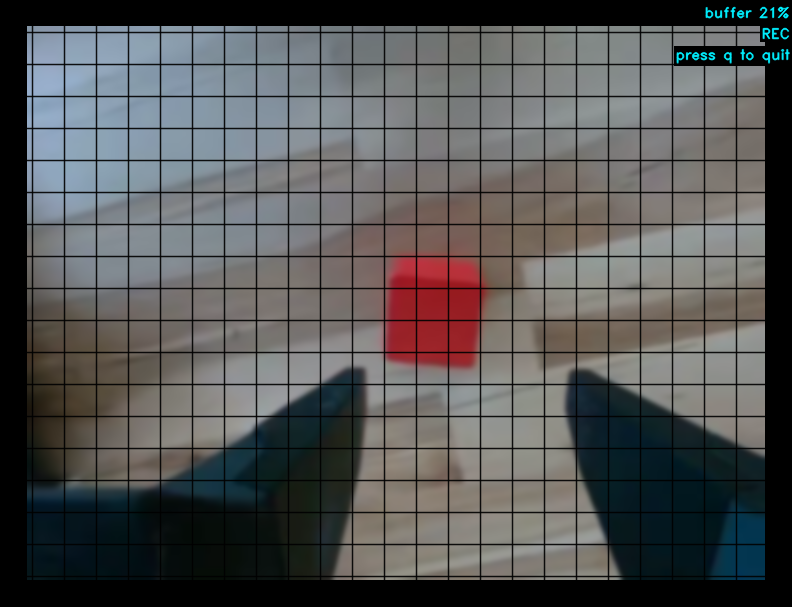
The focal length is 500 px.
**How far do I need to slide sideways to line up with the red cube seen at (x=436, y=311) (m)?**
0.008 to the left

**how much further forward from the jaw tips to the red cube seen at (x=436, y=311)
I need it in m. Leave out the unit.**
0.050

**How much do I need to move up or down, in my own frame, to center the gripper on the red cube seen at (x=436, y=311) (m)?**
0.001 up

